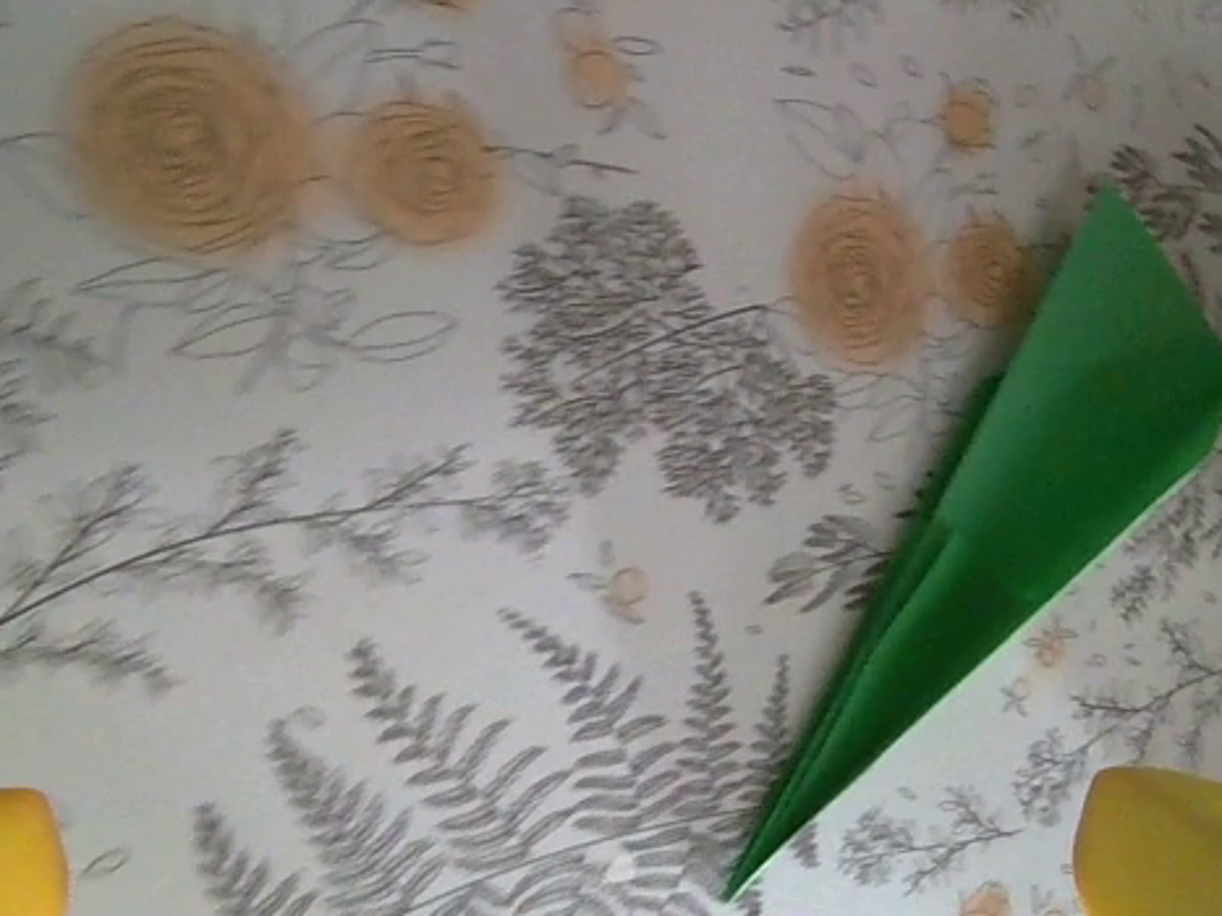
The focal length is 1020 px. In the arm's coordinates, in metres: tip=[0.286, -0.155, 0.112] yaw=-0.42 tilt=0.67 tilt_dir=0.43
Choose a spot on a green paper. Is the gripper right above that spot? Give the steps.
Green paper: at (1110, 401)
Where the gripper would land: (313, 670)
Offset right in the image ≈ 0.204 m
Offset up in the image ≈ 0.052 m
Image right, in the arm's axes = (cos(yaw), sin(yaw)) = (cos(-0.42), sin(-0.42)) = (0.913, -0.408)
Image up, in the arm's axes = (-sin(yaw), cos(yaw)) = (0.408, 0.913)
Move = offset right × image right + offset up × image up = 0.204 × (0.913, -0.408) + 0.052 × (0.408, 0.913) = (0.207, -0.036) m
Goal = tip + move = (0.286, -0.155) + (0.207, -0.036) = (0.493, -0.191) m
Length of the move = √(0.207² + (-0.036)²) = 0.210 m
Lined up (within 0.02 m)? 0.210 ≥ 0.02, so no
